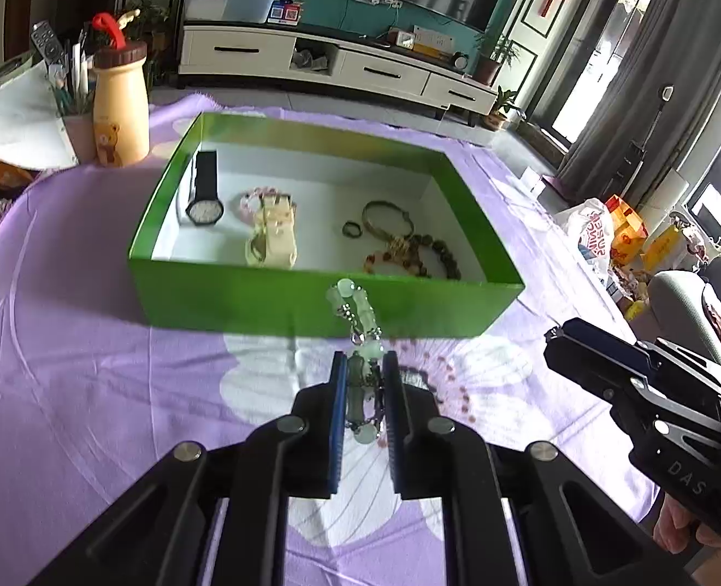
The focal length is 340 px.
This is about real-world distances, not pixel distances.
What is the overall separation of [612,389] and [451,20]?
2.454m

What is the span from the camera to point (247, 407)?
0.198 m

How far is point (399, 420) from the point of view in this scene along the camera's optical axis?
0.282ft

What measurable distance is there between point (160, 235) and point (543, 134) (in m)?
3.044

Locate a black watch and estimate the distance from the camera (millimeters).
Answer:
[204,202], 252 millimeters

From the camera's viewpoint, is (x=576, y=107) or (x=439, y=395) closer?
(x=439, y=395)

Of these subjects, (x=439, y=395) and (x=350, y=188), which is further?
(x=350, y=188)

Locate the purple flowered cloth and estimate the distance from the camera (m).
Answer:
(90, 394), 0.160 m

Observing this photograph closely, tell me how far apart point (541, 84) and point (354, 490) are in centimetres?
317.0

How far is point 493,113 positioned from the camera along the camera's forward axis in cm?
217.4

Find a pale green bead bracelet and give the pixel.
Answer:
(355, 306)

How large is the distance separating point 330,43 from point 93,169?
1722mm

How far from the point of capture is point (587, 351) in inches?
4.96

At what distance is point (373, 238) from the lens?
0.333 m

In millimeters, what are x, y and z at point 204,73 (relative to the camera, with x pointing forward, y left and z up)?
(1331, 820, 1128)

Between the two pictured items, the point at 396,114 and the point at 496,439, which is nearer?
the point at 496,439

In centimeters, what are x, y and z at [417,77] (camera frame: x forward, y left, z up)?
(170.1, -34.4, 129.0)

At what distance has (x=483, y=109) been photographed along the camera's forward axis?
2.011 meters

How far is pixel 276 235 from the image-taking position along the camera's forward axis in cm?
22.0

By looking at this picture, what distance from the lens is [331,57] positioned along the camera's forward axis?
1.525 metres
